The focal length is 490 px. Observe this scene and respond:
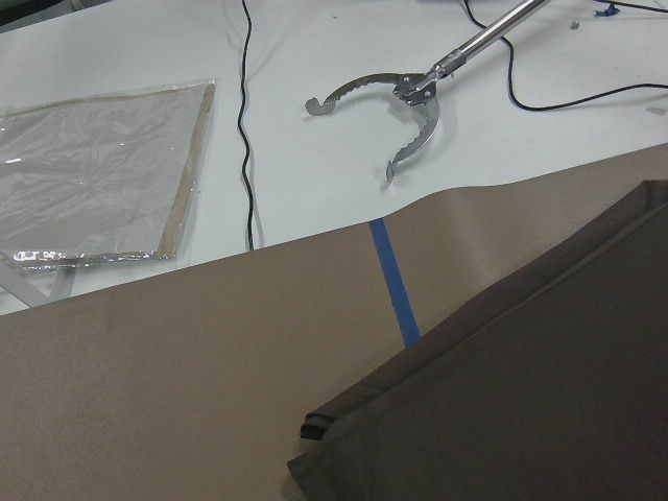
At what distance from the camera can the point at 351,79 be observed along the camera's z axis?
59.4cm

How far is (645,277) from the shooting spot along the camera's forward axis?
0.913 ft

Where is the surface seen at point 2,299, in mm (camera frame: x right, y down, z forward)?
(-334, 46, 486)

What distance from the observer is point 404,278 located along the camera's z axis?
307 mm

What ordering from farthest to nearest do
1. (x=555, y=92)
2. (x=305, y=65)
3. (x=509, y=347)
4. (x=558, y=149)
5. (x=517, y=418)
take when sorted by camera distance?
(x=305, y=65)
(x=555, y=92)
(x=558, y=149)
(x=509, y=347)
(x=517, y=418)

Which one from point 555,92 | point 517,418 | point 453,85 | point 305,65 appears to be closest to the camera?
point 517,418

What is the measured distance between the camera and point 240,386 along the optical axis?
0.288 m

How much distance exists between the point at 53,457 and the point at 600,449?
29.9 centimetres

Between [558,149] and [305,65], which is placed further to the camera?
[305,65]

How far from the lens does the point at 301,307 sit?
309mm

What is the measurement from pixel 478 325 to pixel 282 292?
124 mm

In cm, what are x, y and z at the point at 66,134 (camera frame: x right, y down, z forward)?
(-34.3, -15.3, 62.0)

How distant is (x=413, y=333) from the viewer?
28.6 centimetres

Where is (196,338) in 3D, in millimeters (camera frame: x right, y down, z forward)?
(-88, 55, 311)

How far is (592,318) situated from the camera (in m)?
0.270

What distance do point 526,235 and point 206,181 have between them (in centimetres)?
35.8

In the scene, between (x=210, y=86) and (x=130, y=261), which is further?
(x=210, y=86)

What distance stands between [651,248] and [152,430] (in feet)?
1.025

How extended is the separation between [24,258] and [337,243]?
14.12 inches

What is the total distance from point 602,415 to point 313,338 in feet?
0.522

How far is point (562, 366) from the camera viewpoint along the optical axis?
0.259m

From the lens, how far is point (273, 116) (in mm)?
581

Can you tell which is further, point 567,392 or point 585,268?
point 585,268
